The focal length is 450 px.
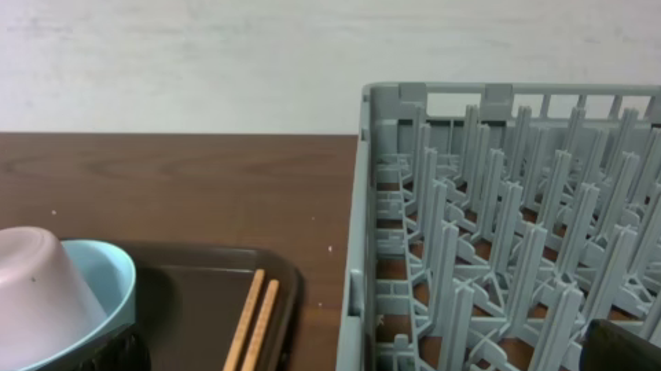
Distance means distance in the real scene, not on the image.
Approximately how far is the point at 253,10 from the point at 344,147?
0.656 feet

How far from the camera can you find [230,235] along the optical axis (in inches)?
16.61

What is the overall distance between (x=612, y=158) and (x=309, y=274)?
0.33m

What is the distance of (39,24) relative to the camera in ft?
1.91

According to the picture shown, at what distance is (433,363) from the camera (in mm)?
275

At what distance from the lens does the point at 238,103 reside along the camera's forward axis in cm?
60.8

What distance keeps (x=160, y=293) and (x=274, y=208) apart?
0.15 metres

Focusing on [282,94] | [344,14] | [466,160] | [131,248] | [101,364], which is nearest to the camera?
[101,364]

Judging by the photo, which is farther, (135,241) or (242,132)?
(242,132)

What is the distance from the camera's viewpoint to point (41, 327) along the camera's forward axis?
24.8 cm

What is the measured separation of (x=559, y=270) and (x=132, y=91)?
0.56m

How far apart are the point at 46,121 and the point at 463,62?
58.0 cm

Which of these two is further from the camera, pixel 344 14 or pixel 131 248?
pixel 344 14

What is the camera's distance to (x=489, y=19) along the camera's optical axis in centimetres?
52.5

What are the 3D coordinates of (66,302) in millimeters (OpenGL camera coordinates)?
(-149, -67, -257)

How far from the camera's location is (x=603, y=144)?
0.43m

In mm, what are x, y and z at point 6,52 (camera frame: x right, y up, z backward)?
(-422, 173, -606)

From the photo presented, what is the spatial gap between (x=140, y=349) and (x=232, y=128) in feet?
1.80

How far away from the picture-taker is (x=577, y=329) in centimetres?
28.8

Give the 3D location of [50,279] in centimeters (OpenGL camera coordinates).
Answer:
(-15.4, -5.2, -25.1)

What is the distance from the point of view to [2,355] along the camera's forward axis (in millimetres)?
244

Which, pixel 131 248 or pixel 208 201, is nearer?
pixel 131 248

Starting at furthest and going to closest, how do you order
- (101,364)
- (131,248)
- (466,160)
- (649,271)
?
(466,160)
(131,248)
(649,271)
(101,364)
